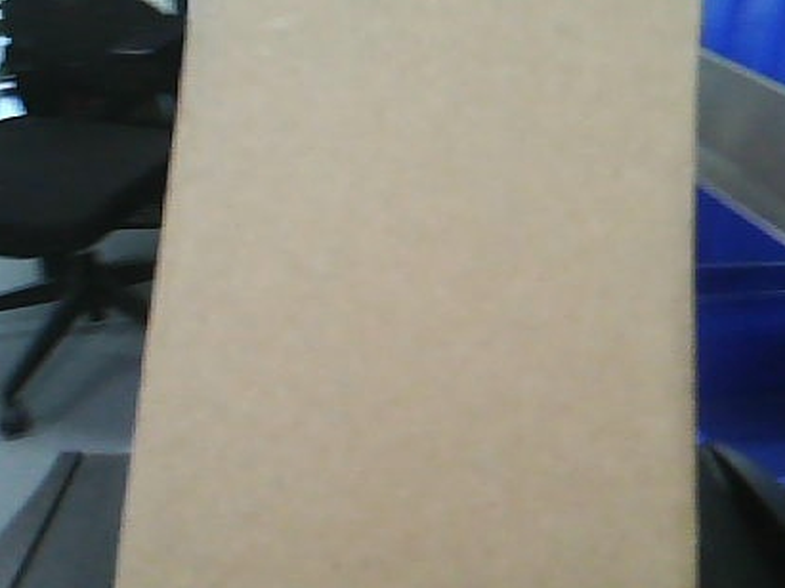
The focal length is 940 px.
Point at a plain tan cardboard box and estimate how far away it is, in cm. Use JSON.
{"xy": [417, 306], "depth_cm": 7.8}
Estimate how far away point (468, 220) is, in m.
0.079
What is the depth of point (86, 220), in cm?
175.8
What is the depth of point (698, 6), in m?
0.085
